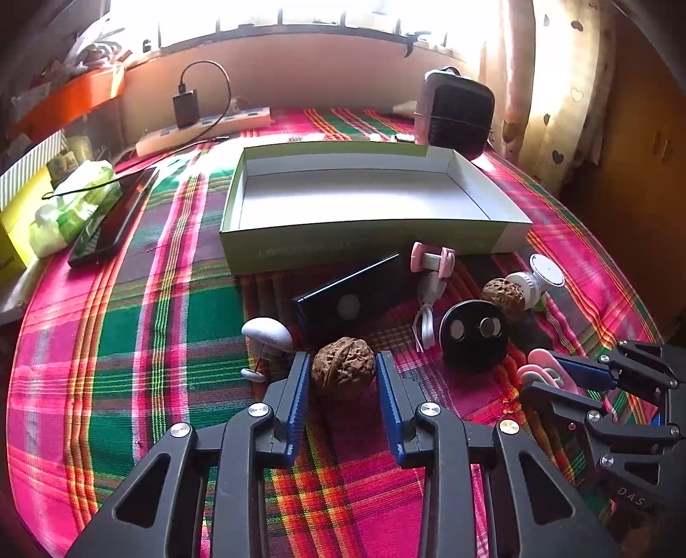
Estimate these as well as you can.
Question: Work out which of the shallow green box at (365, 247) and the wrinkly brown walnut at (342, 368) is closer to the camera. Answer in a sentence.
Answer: It's the wrinkly brown walnut.

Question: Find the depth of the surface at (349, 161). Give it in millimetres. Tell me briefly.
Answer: Approximately 261 mm.

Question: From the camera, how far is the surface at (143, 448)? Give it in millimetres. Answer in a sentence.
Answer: It's roughly 89 mm from the lens.

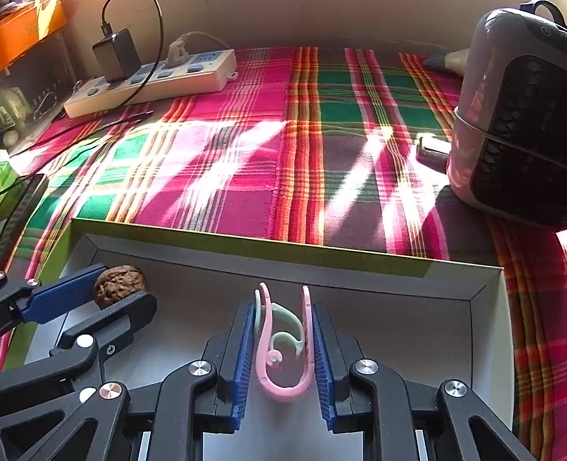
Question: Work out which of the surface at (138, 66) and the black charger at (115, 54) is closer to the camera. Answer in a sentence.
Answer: It's the black charger at (115, 54).

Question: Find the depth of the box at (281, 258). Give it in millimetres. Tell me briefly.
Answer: Approximately 136 mm.

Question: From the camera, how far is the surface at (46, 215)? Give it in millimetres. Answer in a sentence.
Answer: It's roughly 211 mm from the lens.

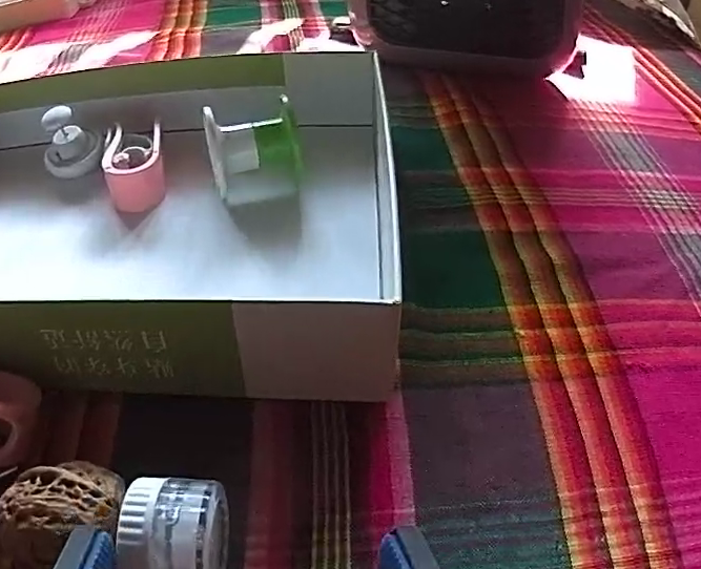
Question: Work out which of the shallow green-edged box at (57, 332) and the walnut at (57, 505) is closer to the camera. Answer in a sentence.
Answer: It's the walnut.

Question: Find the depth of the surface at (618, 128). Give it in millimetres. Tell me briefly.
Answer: Approximately 290 mm.

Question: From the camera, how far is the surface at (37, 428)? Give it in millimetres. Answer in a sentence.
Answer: It's roughly 159 mm from the lens.

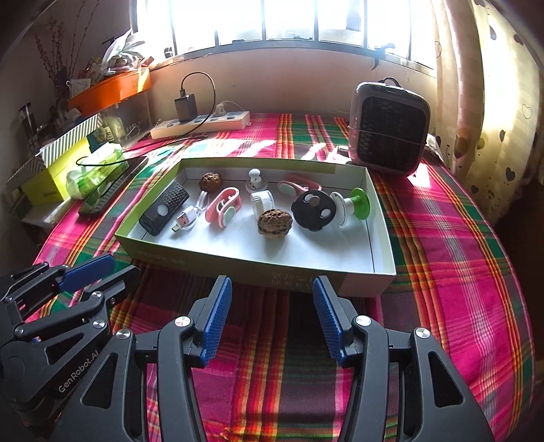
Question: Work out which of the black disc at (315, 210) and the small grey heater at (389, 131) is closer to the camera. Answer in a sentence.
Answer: It's the black disc.

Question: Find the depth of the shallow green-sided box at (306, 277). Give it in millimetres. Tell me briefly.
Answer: Approximately 139 mm.

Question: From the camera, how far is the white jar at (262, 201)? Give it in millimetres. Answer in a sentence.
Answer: It's roughly 199 mm from the lens.

